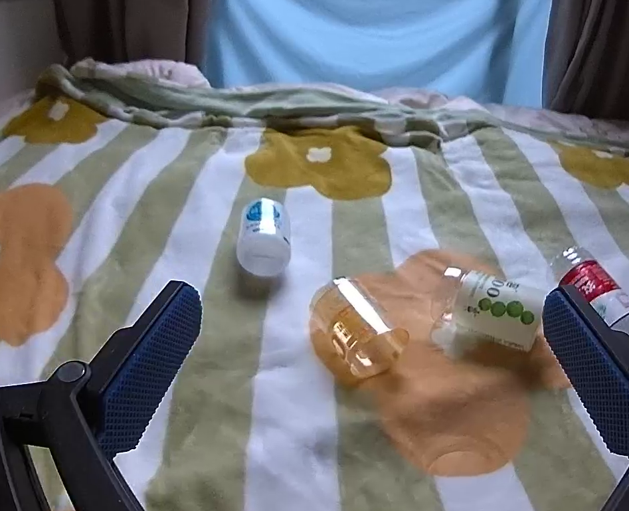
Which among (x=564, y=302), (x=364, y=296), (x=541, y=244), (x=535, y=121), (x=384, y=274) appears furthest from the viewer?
(x=535, y=121)

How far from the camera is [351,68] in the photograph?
1134 mm

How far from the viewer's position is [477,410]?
0.313 meters

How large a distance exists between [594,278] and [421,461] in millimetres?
257

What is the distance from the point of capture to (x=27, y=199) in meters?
0.451

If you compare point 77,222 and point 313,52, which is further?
point 313,52

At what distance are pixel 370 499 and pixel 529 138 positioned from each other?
28.44 inches

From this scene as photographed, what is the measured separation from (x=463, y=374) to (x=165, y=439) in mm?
259

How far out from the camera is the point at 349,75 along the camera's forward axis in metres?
1.145

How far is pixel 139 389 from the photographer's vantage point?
3.41 inches

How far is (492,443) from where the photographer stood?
11.31 inches

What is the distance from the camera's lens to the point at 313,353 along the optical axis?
0.371 metres

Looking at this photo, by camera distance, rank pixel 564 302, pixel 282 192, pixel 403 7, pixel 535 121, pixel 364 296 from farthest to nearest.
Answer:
pixel 403 7
pixel 535 121
pixel 282 192
pixel 364 296
pixel 564 302

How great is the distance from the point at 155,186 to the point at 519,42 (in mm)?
1186

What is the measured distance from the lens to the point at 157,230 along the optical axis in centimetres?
49.9

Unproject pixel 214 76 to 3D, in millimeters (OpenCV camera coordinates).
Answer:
(-320, -529, 1143)

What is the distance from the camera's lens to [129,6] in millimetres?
838

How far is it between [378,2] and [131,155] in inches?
33.65

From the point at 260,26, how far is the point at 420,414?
1128 millimetres

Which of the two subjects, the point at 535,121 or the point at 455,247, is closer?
the point at 455,247

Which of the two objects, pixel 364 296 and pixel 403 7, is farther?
pixel 403 7

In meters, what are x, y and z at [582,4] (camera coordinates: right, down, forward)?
(0.768, -0.699, 0.829)

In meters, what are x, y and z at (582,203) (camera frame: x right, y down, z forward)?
(0.421, -0.066, 0.546)
